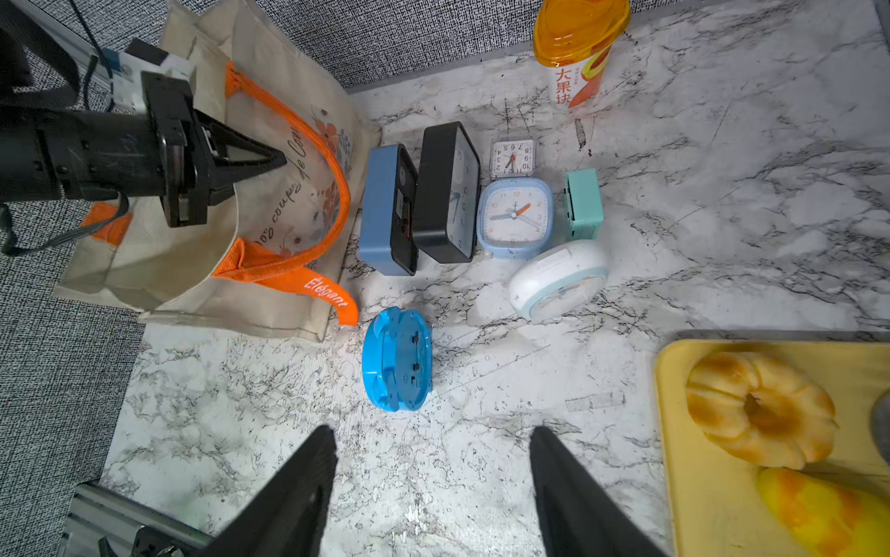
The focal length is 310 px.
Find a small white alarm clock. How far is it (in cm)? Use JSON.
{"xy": [513, 158], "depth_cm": 41.9}
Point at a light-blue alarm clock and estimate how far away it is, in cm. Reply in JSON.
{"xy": [515, 217], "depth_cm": 39.1}
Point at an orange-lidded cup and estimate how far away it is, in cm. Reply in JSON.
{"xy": [574, 72], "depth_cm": 37.0}
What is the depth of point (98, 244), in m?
0.347
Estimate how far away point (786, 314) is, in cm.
30.2
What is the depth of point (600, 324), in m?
0.355
